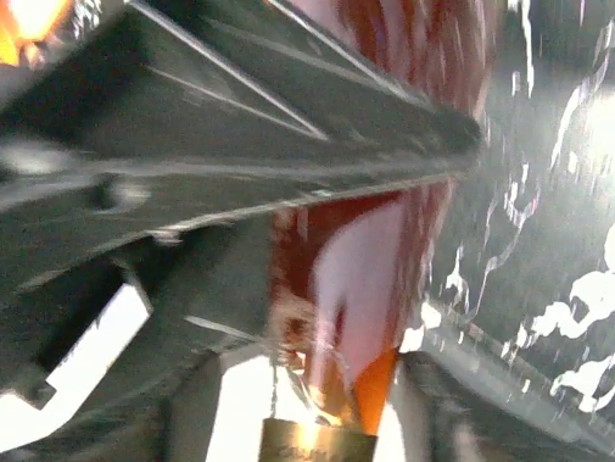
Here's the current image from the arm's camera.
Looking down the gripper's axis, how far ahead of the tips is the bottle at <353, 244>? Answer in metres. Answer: 0.007 m forward.
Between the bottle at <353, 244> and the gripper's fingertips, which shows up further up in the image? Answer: In the image, the bottle at <353, 244> appears further up.
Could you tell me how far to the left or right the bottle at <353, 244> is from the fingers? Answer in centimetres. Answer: Just about 1.2 cm to the right.
